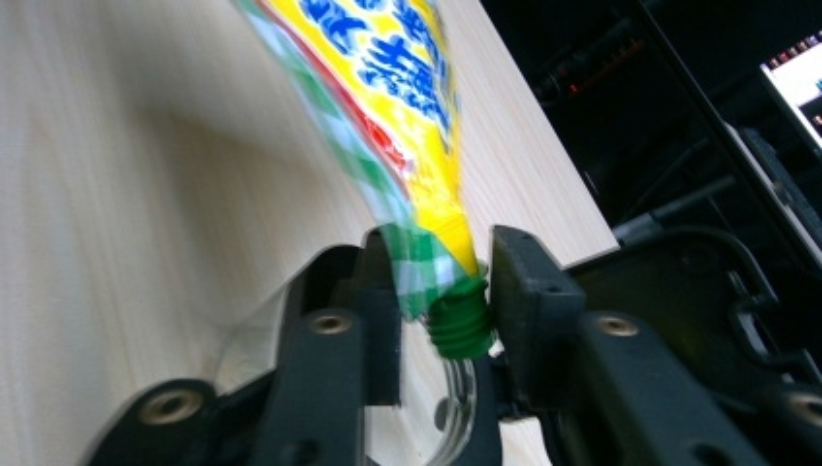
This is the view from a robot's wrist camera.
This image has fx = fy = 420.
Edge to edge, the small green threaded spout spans fifteen millimetres.
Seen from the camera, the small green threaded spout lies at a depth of ninety-two millimetres.
